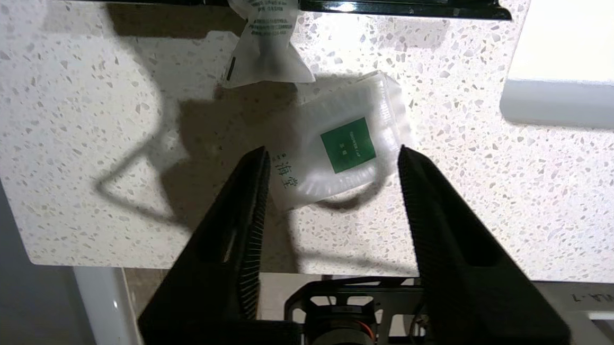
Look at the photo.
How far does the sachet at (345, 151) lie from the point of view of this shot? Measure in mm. 216 millimetres
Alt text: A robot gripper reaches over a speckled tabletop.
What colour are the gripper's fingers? Black
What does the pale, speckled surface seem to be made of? Terrazzo or speckled stone
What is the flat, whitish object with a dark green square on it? It is a small packet or sachet.
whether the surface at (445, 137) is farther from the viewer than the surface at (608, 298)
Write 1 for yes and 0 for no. 0
